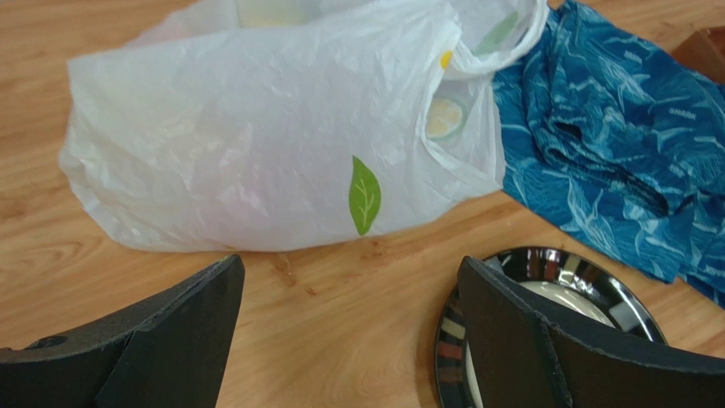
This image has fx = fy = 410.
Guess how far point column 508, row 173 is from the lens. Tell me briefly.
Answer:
Along the camera's viewing axis, point column 508, row 173 is 45.3 centimetres out.
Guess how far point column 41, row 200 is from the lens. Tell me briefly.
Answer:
Along the camera's viewing axis, point column 41, row 200 is 38.0 centimetres out.
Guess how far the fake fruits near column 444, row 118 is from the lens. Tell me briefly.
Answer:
Along the camera's viewing axis, the fake fruits near column 444, row 118 is 35.4 centimetres out.
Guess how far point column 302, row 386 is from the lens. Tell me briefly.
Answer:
Along the camera's viewing axis, point column 302, row 386 is 34.4 centimetres out.
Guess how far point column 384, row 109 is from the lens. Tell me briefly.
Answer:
Along the camera's viewing axis, point column 384, row 109 is 27.4 centimetres out.
